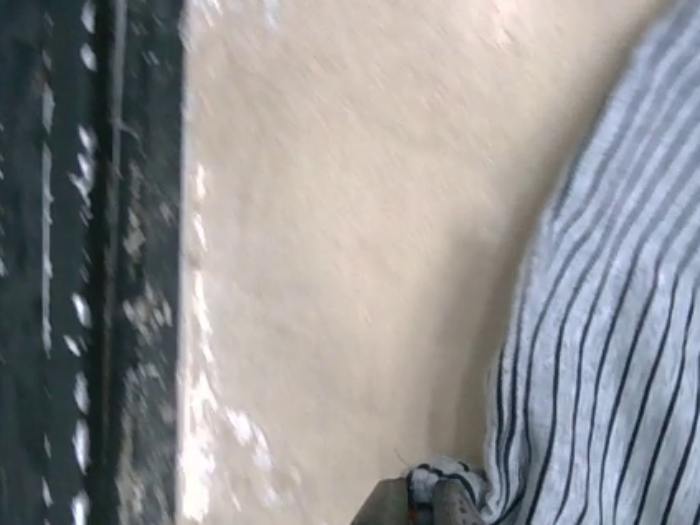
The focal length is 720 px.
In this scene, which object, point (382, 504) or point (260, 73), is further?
point (260, 73)

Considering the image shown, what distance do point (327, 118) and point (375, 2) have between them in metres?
0.028

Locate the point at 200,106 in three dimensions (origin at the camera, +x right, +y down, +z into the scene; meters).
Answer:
(-0.034, -0.036, 0.176)

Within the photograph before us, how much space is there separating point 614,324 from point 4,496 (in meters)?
0.159

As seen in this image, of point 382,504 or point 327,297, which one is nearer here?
point 382,504

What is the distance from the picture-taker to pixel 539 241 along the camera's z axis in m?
0.170

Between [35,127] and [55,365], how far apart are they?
0.056 metres

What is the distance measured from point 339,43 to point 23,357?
0.107m

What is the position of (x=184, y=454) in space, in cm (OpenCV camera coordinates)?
(-4.2, 5.0, 18.7)

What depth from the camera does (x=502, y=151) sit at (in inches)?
6.73

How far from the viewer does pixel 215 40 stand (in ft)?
0.570

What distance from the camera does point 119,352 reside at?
184 millimetres

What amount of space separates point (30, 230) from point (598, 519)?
0.157 m

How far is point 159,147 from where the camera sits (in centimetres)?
17.8

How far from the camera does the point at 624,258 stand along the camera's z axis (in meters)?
0.169

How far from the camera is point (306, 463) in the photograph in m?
0.184

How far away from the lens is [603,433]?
17.4 centimetres

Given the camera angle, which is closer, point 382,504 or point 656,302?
point 382,504

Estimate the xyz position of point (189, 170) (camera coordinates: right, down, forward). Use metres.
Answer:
(-0.038, -0.021, 0.178)

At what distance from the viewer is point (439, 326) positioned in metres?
0.177

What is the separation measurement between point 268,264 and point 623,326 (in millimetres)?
89
